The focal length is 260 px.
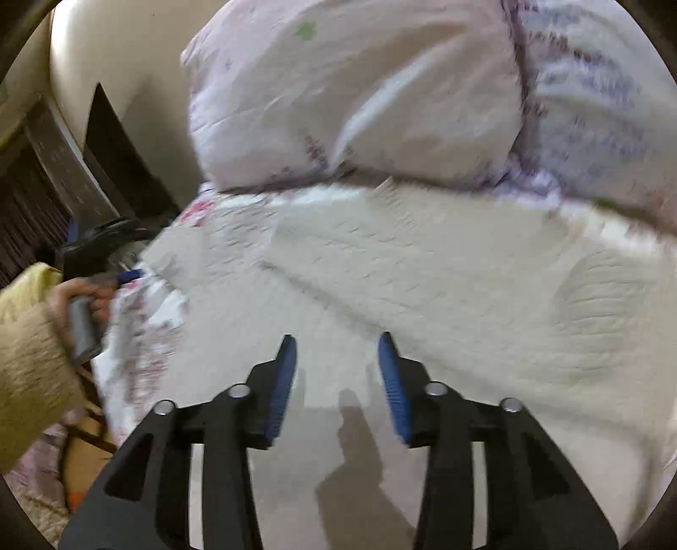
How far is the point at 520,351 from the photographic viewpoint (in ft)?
0.484

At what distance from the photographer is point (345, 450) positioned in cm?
16.0

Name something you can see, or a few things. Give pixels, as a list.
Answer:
- large pink-white pillow [360, 97]

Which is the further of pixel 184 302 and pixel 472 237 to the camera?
pixel 184 302

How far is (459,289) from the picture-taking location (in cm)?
19.7

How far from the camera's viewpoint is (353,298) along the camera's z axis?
23.4 centimetres

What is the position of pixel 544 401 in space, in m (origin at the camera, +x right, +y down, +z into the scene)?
(0.140, 0.085, 0.119)

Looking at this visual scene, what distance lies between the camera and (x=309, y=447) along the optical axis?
6.68 inches

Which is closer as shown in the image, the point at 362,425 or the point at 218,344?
the point at 362,425

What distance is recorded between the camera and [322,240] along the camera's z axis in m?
0.291

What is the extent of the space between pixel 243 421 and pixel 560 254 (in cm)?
25.7

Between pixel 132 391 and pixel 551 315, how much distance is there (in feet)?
1.497

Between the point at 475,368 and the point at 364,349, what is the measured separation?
0.289 ft

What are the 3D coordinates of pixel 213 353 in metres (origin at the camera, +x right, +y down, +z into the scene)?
(-0.140, 0.087, 0.259)

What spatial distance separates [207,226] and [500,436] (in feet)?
1.633

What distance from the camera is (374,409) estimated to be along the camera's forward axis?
0.564ft

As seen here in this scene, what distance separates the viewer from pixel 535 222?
0.641ft

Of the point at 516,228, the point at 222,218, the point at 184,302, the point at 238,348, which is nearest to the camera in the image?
the point at 516,228
